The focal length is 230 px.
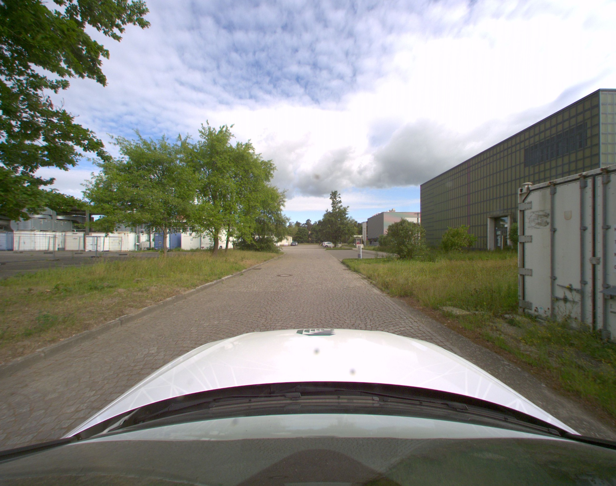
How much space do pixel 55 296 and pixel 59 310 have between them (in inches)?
48.3

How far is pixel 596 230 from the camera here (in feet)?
11.0

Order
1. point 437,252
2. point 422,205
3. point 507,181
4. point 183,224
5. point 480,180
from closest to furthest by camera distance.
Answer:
point 183,224, point 437,252, point 507,181, point 480,180, point 422,205

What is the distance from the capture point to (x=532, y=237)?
4.38m

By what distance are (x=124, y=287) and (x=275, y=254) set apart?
723 inches

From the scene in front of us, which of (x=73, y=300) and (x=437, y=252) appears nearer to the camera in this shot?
(x=73, y=300)

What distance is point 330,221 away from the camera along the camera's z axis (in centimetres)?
5361

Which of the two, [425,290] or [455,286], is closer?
[425,290]

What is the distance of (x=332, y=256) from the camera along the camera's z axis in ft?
83.9

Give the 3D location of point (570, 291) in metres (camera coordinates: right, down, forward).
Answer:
(4.16, 0.80, 3.72)

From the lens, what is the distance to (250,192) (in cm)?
1884

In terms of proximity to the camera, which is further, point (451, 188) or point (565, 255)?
point (451, 188)

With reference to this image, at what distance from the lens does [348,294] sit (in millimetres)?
6679

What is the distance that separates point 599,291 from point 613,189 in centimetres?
139

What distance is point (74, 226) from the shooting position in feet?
36.7

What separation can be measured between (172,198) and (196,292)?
844 cm

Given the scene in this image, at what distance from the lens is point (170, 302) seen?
6015 millimetres

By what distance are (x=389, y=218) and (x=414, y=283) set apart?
2074 inches

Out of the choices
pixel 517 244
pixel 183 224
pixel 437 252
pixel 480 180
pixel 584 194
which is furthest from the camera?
pixel 480 180

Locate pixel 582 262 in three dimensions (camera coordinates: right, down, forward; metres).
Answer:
(4.18, 0.32, 3.56)

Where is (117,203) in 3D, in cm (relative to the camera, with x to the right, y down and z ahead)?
(-1003, -197, 1190)

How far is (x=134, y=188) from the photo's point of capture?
45.4ft

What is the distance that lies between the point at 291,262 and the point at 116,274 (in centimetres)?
1141
